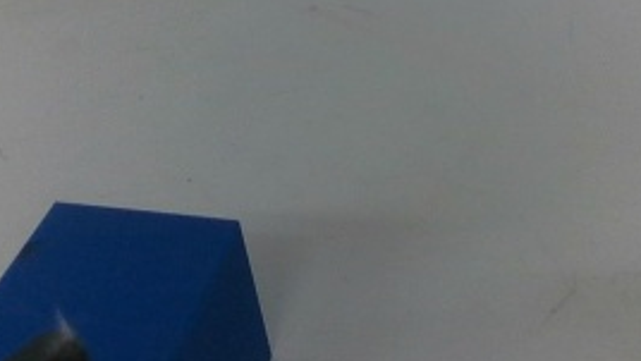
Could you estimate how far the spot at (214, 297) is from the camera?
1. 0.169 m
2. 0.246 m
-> 2
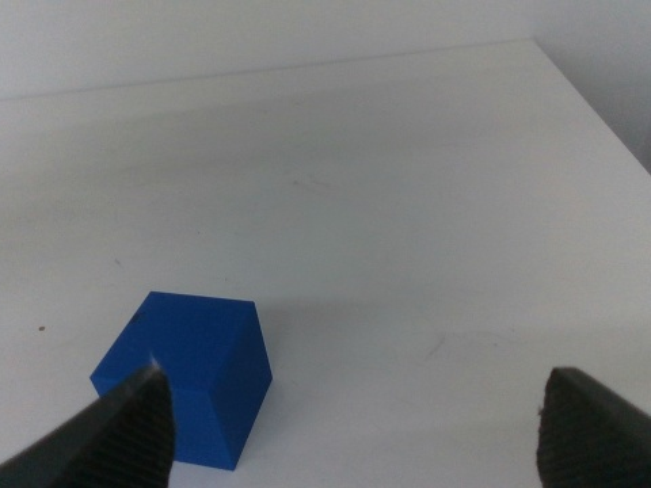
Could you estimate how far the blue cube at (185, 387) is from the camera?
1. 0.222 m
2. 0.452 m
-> 1
